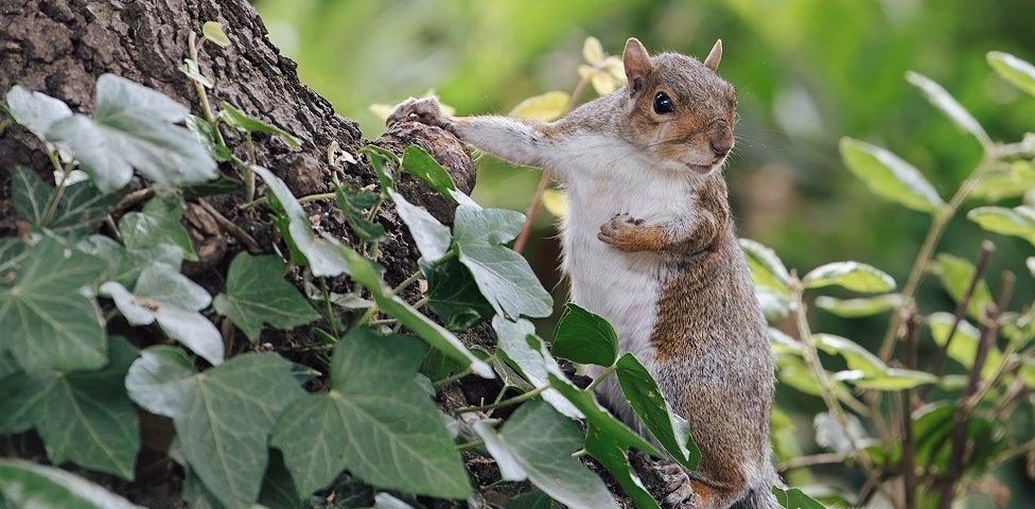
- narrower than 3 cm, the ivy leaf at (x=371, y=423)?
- No.
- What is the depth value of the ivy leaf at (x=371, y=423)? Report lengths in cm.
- 74.1 cm.
